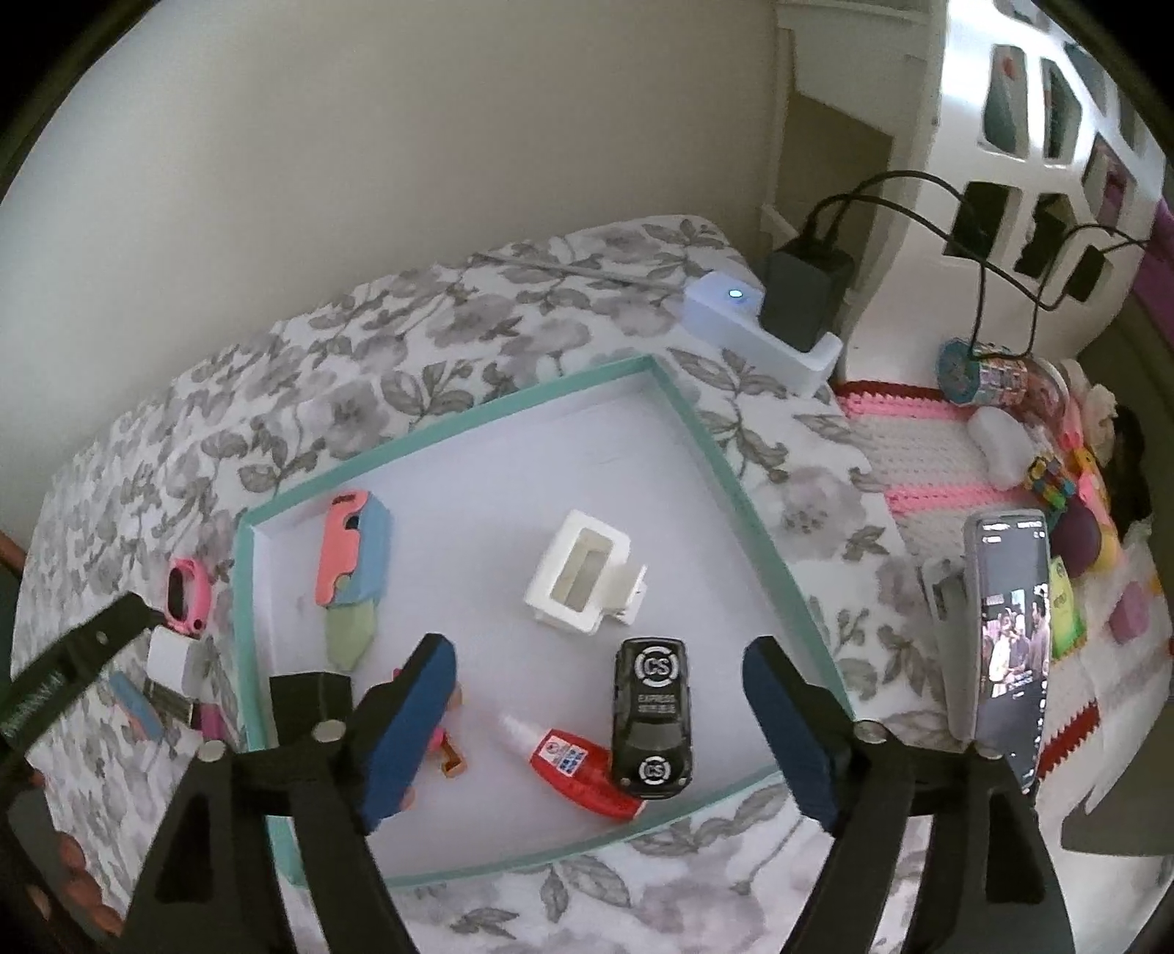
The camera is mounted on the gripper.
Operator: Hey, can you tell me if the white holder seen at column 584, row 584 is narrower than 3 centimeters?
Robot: No.
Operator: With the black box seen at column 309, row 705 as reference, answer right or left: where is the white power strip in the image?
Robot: right
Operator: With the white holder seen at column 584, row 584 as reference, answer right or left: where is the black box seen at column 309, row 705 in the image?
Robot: left
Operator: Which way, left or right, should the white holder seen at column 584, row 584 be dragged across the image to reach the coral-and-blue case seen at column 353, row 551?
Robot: left
